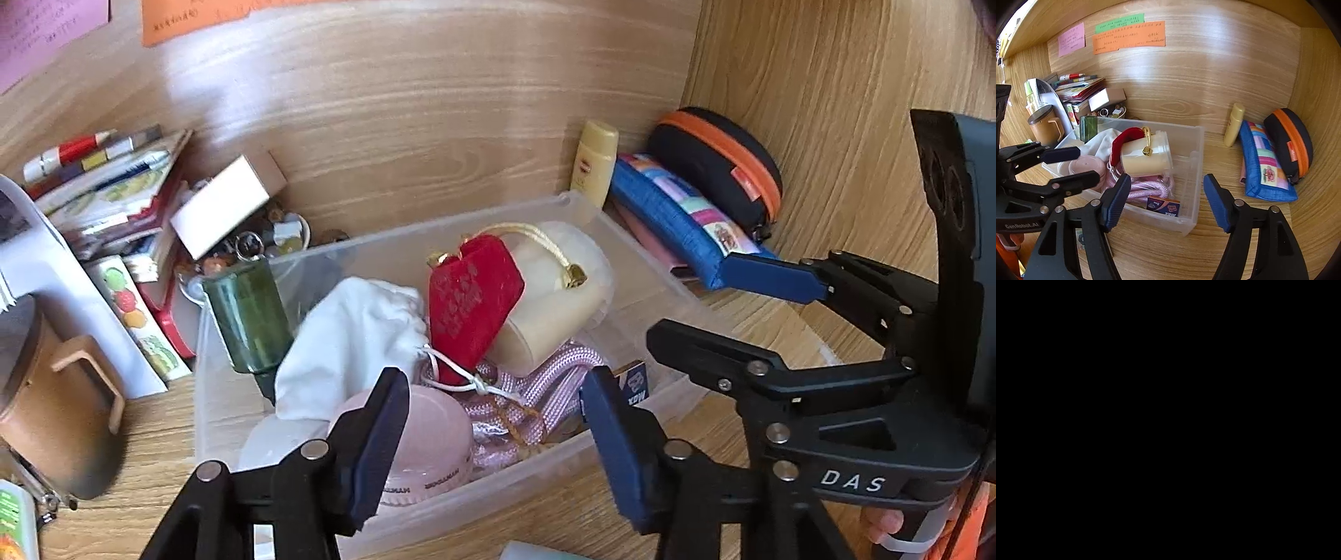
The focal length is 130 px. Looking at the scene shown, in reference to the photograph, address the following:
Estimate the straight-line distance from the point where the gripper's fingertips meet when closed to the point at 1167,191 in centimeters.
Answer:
6.9

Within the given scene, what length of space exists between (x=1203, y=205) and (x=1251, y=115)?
0.794 ft

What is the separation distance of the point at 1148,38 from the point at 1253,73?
0.795 feet

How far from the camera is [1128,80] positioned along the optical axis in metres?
0.308

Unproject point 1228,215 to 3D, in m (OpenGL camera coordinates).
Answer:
(0.037, -0.043, -0.064)

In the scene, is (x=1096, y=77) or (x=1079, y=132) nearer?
(x=1079, y=132)

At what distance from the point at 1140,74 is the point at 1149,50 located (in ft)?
0.218

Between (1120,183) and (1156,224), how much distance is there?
0.096m

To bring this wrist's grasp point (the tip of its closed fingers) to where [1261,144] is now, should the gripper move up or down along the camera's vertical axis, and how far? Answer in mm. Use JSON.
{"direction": "up", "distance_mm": 35}

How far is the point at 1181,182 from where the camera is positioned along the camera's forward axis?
0.749ft

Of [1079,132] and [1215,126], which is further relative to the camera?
[1215,126]

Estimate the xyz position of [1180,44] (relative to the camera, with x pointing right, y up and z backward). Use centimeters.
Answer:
(3.1, 20.9, -22.4)

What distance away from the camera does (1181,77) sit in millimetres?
274

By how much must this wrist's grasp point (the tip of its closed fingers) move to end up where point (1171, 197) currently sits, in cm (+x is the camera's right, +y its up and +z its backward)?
(0.6, -4.6, -5.9)

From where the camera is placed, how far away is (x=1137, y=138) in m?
0.188

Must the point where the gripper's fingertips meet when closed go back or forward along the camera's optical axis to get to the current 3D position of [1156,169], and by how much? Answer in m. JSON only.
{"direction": "forward", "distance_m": 0.037}

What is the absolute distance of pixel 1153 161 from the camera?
16.3cm

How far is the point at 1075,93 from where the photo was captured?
241 mm

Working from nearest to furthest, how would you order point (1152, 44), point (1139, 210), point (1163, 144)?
point (1139, 210)
point (1163, 144)
point (1152, 44)

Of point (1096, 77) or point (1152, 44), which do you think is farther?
point (1096, 77)

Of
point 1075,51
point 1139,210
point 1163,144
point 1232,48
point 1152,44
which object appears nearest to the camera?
point 1139,210

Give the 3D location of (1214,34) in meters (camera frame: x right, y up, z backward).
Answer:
(0.097, 0.222, -0.190)

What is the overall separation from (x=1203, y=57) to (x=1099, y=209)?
30.2cm

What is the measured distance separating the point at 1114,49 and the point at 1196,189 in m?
0.353

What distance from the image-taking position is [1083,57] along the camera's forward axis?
280 millimetres

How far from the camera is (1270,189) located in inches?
5.94

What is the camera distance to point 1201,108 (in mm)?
310
